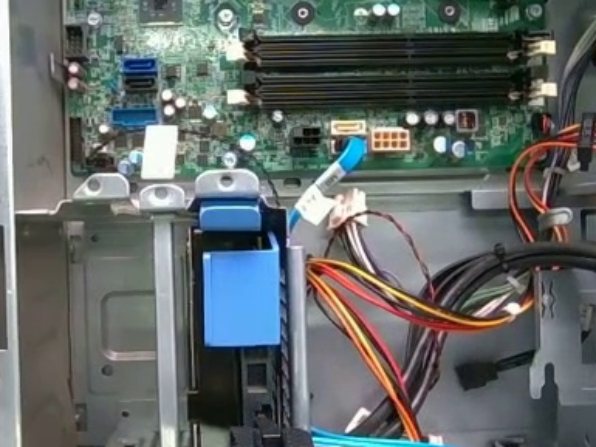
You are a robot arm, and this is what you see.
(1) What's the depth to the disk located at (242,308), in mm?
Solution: 168 millimeters
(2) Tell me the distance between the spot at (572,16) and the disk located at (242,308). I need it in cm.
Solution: 27.2 centimeters
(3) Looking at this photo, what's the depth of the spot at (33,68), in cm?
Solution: 25.4 centimeters
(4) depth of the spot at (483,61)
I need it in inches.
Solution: 12.5 inches
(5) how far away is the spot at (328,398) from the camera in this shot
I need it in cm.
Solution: 32.8 centimeters
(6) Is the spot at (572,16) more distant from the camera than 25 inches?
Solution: No
